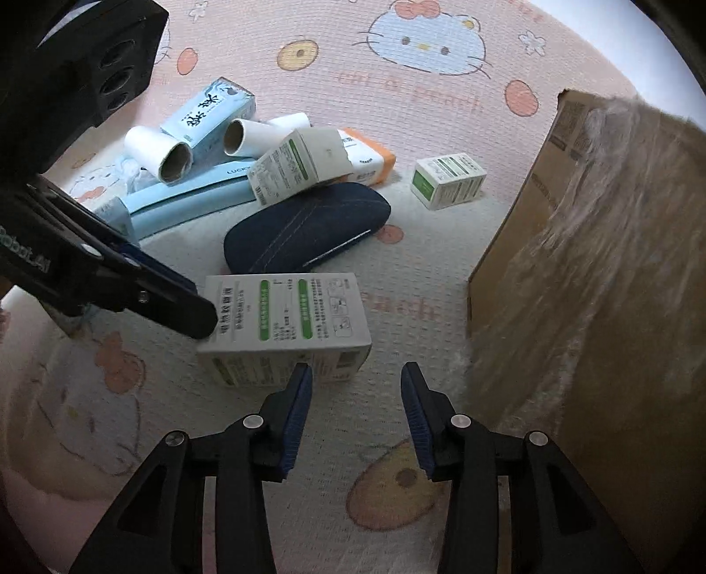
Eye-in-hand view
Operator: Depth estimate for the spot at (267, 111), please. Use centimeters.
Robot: About 35.6 centimeters
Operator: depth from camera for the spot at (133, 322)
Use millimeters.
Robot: About 157 millimeters
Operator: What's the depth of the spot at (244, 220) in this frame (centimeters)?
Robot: About 19.3 centimeters
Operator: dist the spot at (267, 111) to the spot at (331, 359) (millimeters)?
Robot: About 423 millimeters
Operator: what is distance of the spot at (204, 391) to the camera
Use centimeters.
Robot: About 14.4 centimeters
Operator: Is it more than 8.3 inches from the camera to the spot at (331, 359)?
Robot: No
